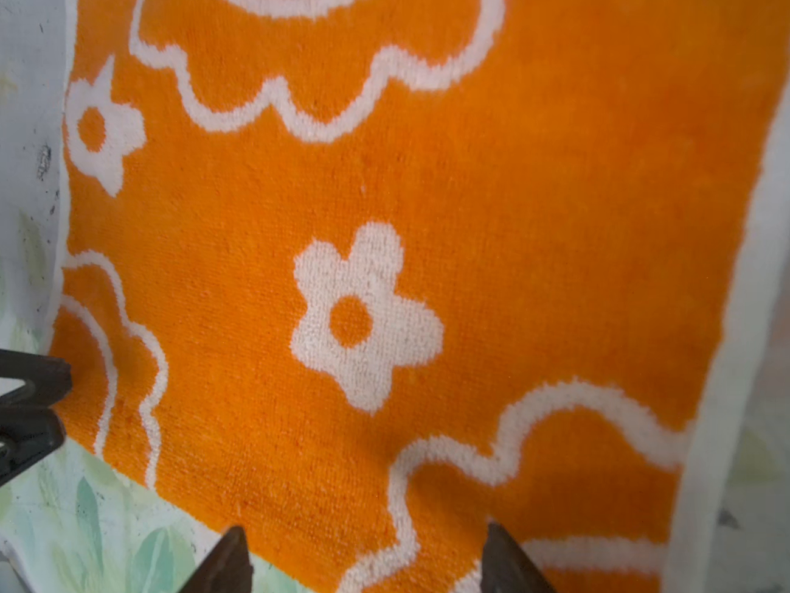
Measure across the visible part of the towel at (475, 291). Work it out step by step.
Real size: about 24.9 cm
Opposite edges: (62, 290), (775, 292)
Size in the image = sqrt((775 - 62)^2 + (292 - 290)^2) = 713 px
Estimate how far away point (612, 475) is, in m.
0.095
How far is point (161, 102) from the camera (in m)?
0.150
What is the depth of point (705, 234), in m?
0.083
